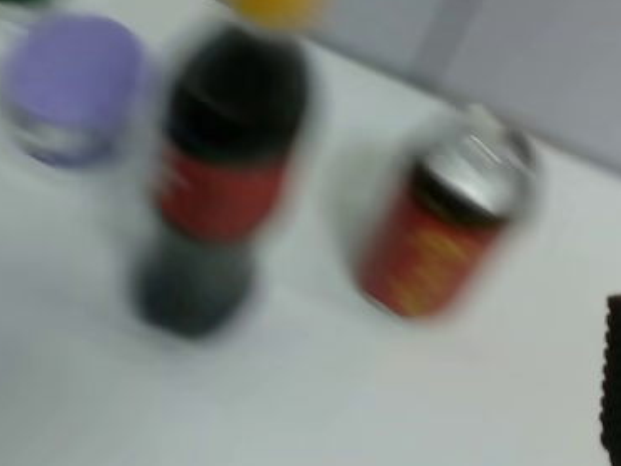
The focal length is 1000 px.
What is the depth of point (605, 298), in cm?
59.5
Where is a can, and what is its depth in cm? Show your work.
Pixel: (466, 182)
Edges: (403, 182), (490, 250)
Size in the image = √((490 − 403)² + (250 − 182)²) = 110 px
Physical size ≈ 5.2 cm
Distance = focal length × physical size / size in the image = 1000 × 5.2 / 110 = 47.3 cm
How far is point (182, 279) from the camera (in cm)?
47.2
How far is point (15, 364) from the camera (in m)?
0.493
